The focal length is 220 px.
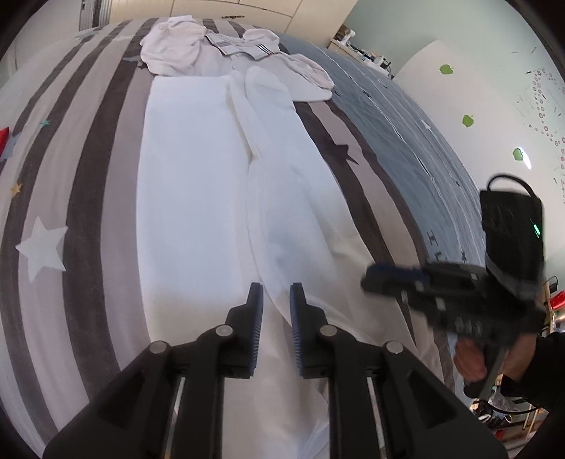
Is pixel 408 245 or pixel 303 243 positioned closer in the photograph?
pixel 303 243

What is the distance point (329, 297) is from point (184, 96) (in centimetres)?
30.0

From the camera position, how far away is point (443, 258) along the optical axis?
336 mm

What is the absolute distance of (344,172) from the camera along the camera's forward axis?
0.30 m

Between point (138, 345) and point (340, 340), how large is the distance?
14.7 centimetres

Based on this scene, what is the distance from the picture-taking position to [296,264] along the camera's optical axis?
0.599ft

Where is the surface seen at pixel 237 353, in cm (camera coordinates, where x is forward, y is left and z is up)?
(7.1, 1.5, -4.5)

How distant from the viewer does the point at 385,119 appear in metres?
0.50

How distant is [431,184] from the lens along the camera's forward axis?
0.44 metres

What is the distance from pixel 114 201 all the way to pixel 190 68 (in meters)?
0.26

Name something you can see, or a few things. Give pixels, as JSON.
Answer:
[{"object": "striped bedspread", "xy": [88, 198]}]

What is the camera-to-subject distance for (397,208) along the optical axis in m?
0.32

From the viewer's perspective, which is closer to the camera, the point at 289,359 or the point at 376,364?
the point at 376,364

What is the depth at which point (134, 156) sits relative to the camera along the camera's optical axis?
0.616 feet

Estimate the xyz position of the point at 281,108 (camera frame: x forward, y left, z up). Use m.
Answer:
(0.290, -0.006, 0.186)

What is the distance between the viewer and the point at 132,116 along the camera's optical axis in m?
0.20

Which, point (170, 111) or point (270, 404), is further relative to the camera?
point (170, 111)
